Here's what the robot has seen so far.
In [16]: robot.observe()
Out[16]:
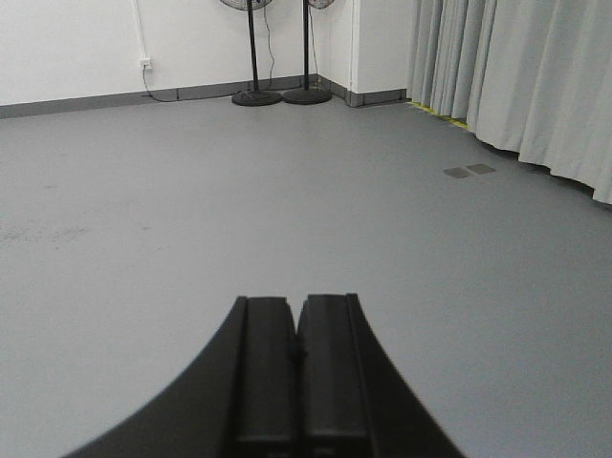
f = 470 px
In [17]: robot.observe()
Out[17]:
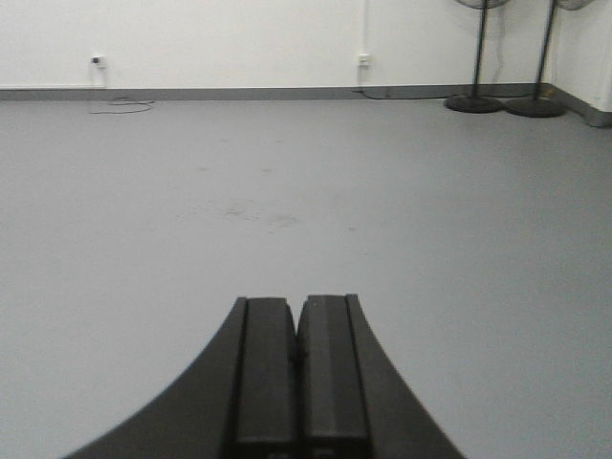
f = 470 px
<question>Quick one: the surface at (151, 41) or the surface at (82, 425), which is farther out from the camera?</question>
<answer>the surface at (151, 41)</answer>
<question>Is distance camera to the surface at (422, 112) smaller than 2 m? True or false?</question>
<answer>false</answer>
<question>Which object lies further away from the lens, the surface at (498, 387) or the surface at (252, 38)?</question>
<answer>the surface at (252, 38)</answer>
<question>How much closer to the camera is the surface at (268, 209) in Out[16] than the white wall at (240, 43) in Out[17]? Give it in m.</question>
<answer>1.51 m</answer>
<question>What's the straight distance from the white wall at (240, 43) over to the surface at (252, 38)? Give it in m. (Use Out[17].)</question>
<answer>~0.10 m</answer>
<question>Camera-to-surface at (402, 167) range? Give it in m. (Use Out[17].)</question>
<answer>~2.51 m</answer>
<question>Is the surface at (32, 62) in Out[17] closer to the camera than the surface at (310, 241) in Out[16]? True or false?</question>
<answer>false</answer>
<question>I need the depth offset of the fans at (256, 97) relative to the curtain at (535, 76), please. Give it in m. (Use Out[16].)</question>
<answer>~1.31 m</answer>
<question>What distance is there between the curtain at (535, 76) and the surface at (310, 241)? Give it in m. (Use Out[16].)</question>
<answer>~1.44 m</answer>
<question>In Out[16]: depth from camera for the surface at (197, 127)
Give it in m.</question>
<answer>~3.14 m</answer>
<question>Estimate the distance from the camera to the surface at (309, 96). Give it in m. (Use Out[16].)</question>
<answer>~3.65 m</answer>
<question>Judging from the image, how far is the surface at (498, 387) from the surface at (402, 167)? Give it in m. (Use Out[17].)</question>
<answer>~1.46 m</answer>
